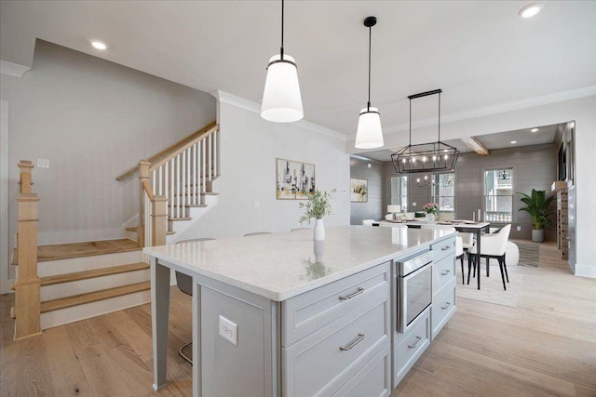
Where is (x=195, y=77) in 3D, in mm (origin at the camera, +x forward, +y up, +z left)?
(3773, 1627, 1383)

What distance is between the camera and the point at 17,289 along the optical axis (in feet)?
7.78

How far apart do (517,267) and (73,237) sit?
7.25 meters

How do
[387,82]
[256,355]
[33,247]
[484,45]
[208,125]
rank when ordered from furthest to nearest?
[208,125], [387,82], [484,45], [33,247], [256,355]

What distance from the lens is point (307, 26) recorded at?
2.67m

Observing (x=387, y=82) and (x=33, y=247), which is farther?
(x=387, y=82)

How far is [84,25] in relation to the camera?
262 cm

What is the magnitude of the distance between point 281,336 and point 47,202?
4507 millimetres

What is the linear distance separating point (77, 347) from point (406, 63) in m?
4.32

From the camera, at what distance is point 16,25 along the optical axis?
2566mm

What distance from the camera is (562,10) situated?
244 centimetres

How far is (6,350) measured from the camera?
2.16 m

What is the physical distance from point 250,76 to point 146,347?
128 inches

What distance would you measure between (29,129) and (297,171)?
13.3ft

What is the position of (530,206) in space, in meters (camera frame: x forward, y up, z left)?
(8.15, -0.24, -6.74)

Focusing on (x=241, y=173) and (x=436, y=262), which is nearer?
(x=436, y=262)

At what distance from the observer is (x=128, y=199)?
15.2 feet

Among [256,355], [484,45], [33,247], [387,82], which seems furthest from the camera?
[387,82]

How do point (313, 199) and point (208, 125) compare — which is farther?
point (208, 125)

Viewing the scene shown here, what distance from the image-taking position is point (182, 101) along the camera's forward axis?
209 inches

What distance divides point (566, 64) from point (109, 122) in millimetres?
6365

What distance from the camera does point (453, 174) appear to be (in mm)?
9992

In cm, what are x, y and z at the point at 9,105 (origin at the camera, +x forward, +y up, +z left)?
(349, 116, 359)
